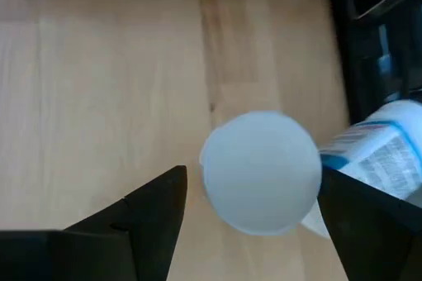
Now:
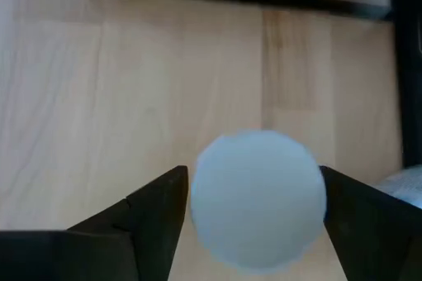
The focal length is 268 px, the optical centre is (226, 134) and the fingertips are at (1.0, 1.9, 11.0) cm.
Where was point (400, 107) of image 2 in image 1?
[342, 68]
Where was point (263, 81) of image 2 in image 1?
[205, 60]
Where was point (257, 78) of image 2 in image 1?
[199, 58]
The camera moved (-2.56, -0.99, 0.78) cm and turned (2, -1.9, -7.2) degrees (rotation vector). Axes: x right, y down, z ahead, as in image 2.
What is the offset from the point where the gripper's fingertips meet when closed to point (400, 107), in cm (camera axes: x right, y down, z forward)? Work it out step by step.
In image 1: (342, 68)
Lens distortion: small
With the camera's turn undone = (342, 68) rotated by (-2, 1.9, 7.2) degrees = (359, 93)
Parallax in x = 359 - 400 = -41 px
Pixels from centre = 359 - 226 = 133 px
Depth = (focal length * move right - pixels from centre * move ahead) / parallax = (268 * (-2.56) - 133 * 0.78) / (-41) = (-686.08 - 103.74) / (-41) = -789.82 / (-41) = 19.3 cm
Right of the camera ≈ 12.7 cm
Down from the camera ≈ -2.0 cm
From the fingertips = (right, down, depth) - fingertips = (12.7, -2.0, 19.3) - (1.0, 1.9, 11.0) = (11.7, -3.9, 8.3) cm
Between the fingers? no
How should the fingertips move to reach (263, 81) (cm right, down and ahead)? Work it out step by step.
In image 1: (205, 60)
Lens distortion: small
With the camera's turn undone = (205, 60) rotated by (-2, 1.9, 7.2) degrees = (223, 69)
Parallax in x = 223 - 263 = -40 px
Pixels from centre = 223 - 226 = -3 px
Depth = (focal length * move right - pixels from centre * move ahead) / parallax = (268 * (-2.56) - (-3) * 0.78) / (-40) = (-686.08 - (-2.34)) / (-40) = -683.74 / (-40) = 17.1 cm
Right of the camera = (x - centre x) * depth / focal length = (263 - 226) * 17.1 / 268 = 2.4 cm
Down from the camera = (y - centre y) * depth / focal length = (81 - 134) * 17.1 / 268 = -3.4 cm
From the fingertips = (right, down, depth) - fingertips = (2.4, -3.4, 17.1) - (1.0, 1.9, 11.0) = (1.4, -5.3, 6.1) cm
Between the fingers? no
